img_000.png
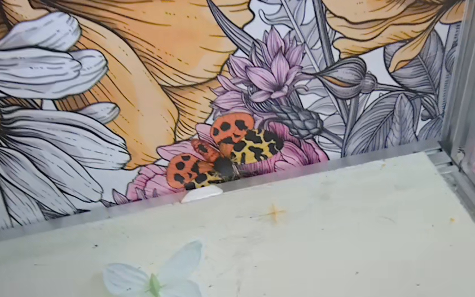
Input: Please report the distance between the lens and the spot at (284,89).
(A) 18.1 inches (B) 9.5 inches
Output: A
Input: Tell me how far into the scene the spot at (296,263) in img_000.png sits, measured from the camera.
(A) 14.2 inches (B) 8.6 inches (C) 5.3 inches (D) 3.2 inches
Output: A
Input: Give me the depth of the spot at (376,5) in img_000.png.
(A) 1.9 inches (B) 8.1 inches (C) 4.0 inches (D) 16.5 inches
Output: D
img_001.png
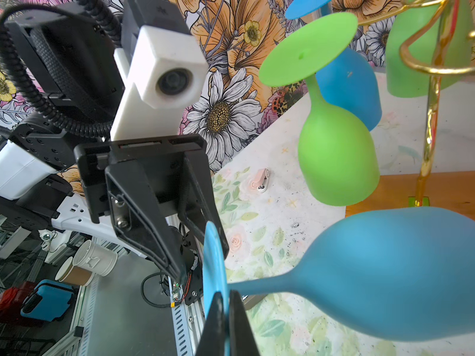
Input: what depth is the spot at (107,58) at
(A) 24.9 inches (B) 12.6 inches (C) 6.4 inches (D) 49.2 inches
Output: C
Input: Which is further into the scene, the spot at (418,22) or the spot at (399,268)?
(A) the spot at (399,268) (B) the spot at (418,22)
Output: B
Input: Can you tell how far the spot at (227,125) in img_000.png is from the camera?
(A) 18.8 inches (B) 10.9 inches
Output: A
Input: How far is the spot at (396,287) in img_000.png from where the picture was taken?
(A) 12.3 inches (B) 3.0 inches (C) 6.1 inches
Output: A
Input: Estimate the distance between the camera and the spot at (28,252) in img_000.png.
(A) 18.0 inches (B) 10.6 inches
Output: A
